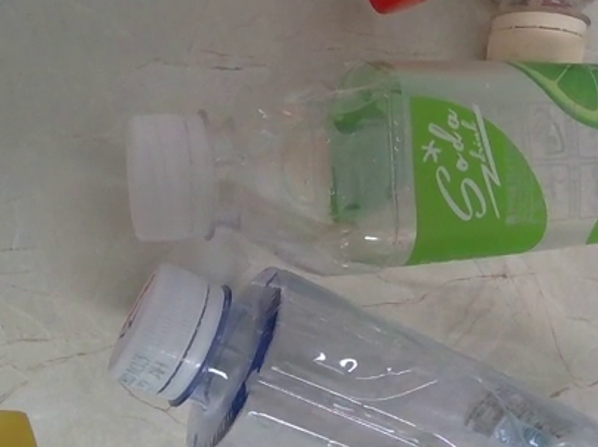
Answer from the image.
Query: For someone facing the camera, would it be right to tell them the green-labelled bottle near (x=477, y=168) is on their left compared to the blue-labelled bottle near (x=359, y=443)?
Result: yes
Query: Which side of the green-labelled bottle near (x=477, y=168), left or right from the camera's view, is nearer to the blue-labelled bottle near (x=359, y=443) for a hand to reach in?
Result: left
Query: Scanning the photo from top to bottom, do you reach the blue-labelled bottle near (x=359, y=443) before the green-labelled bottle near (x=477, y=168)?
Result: no
